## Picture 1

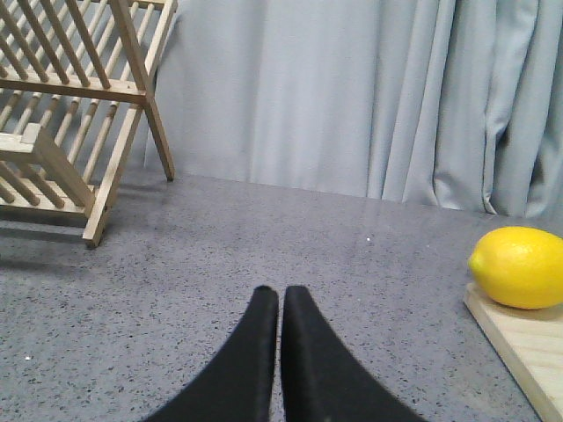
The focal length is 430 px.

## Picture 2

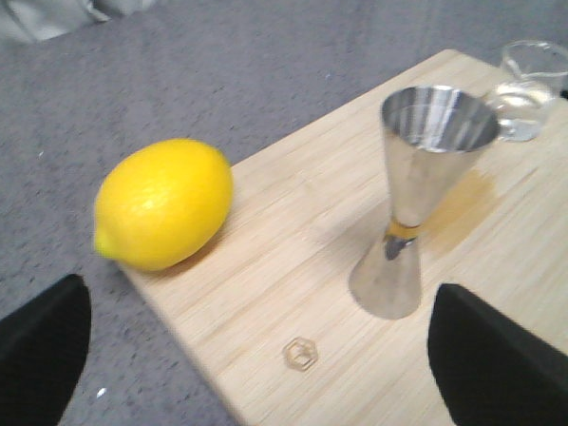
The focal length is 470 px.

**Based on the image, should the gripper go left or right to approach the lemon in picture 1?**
right

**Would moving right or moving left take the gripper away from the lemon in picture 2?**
right

